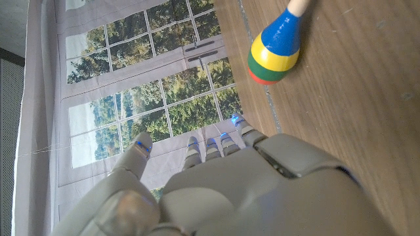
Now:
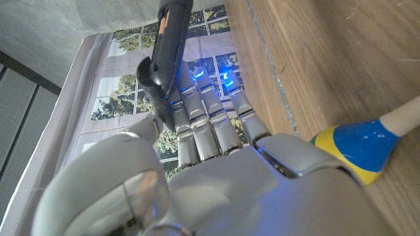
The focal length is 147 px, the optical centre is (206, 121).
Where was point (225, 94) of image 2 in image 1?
[202, 38]
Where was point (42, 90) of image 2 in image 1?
[5, 62]
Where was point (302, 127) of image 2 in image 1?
hidden
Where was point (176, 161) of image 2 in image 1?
[161, 110]
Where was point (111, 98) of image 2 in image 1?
[83, 58]
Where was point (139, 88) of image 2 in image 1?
[110, 44]
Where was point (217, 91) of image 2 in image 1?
[192, 36]
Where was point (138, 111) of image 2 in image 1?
[114, 68]
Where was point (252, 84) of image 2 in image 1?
[225, 21]
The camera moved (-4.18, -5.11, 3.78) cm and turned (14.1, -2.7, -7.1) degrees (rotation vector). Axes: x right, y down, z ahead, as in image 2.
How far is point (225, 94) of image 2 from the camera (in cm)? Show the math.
Match in image 1: (202, 38)
Lens distortion: small, but non-square pixels can throw off triangulation
Depth by eye ≈ 62.3 cm
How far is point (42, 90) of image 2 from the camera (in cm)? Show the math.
Match in image 1: (5, 62)
Lens distortion: small, but non-square pixels can throw off triangulation
Depth by eye ≈ 117.4 cm
